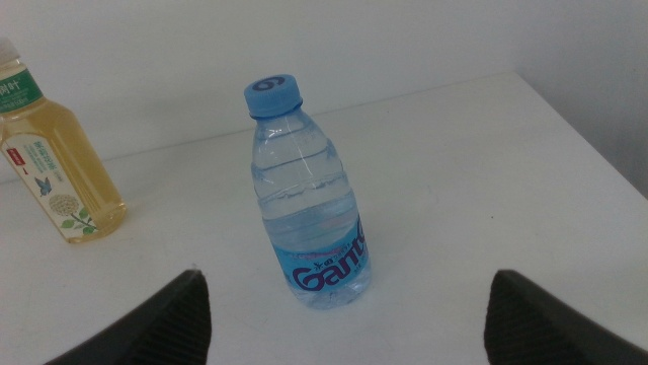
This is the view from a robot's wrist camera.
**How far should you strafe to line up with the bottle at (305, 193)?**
left by 1.8 cm

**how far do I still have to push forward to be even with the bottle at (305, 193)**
about 16.2 cm

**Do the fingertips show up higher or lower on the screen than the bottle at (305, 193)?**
lower

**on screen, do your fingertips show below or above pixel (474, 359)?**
above

